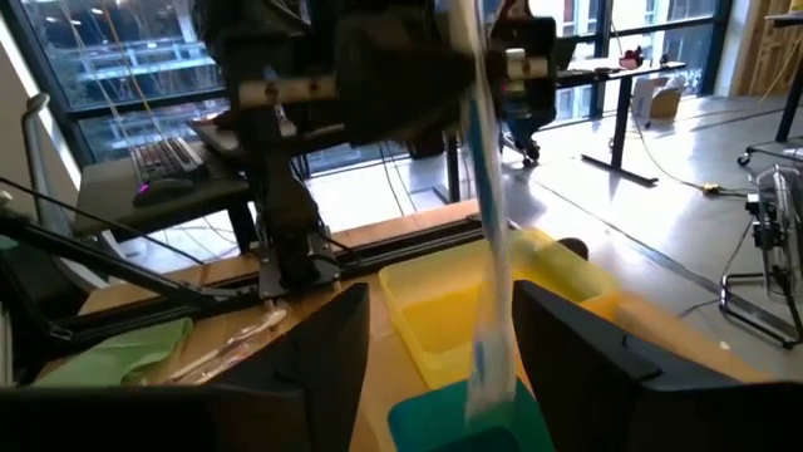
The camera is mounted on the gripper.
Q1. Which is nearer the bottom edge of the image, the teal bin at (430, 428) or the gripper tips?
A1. The teal bin at (430, 428) is closer to the bottom edge than the gripper tips.

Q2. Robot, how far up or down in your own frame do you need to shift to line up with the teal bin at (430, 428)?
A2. You need 254 mm down.

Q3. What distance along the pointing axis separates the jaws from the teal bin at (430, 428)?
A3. 190 mm.

